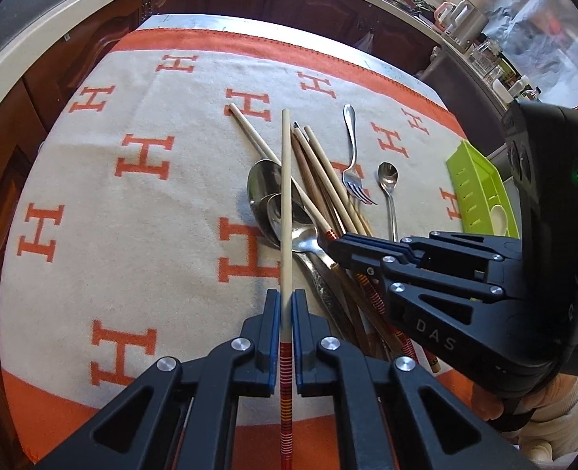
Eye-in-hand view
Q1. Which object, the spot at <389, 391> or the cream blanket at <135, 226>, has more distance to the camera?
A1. The cream blanket at <135, 226> is the more distant one.

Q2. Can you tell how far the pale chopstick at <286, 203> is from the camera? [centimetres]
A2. Depth: 14.6 cm.

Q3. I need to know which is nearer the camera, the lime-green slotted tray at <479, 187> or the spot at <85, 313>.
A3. the spot at <85, 313>

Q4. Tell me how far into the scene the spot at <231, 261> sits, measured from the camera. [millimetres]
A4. 166 mm or so.

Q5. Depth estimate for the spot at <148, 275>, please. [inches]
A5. Close to 5.6 in.

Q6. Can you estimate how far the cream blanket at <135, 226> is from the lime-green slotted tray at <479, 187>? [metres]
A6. About 0.387 m.

